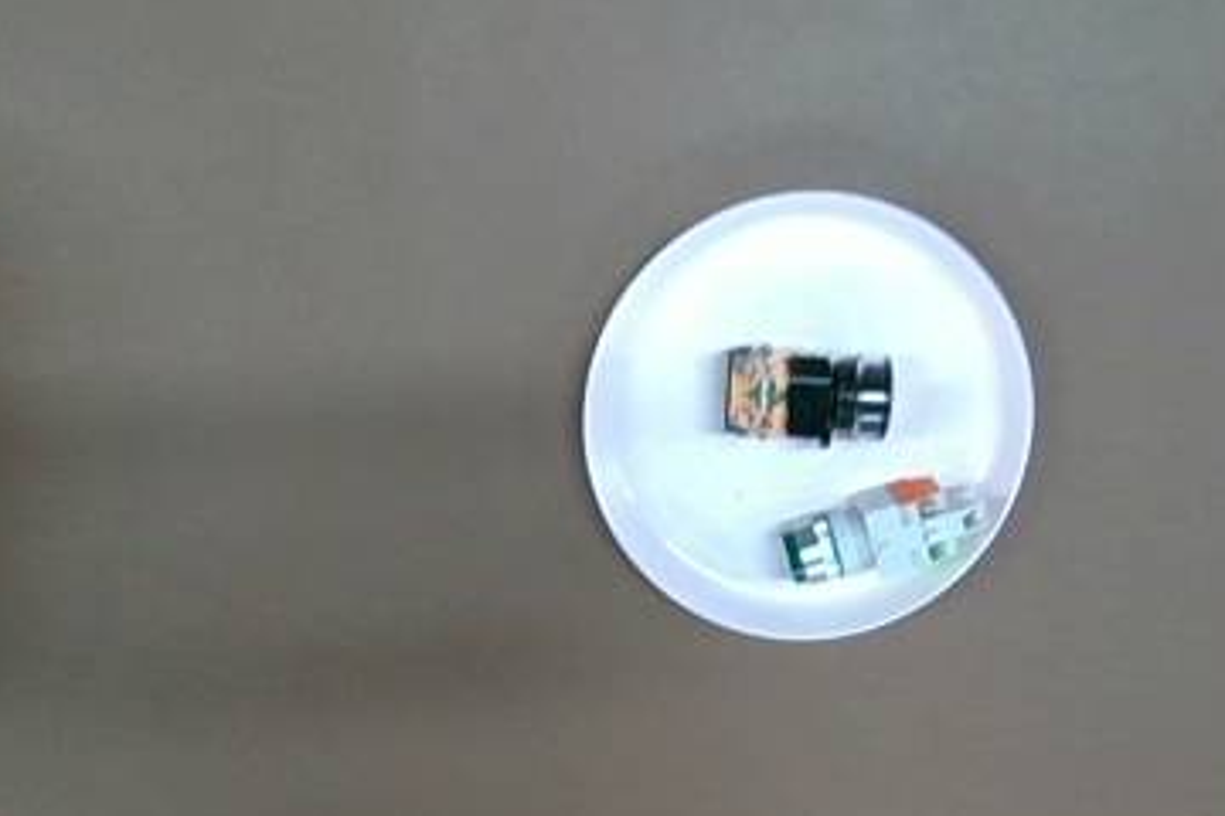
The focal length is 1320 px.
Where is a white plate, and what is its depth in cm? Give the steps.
Pixel: (814, 270)
Edge pixels: (586, 414), (1032, 414)
Size in the image = 1032 − 586 = 446 px
Real size ≈ 18.2 cm
Depth = focal length × real size / size in the image = 1320 × 18.2 / 446 = 53.9 cm
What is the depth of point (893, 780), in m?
0.600
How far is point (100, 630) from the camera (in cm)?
57.7
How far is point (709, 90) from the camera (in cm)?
51.7
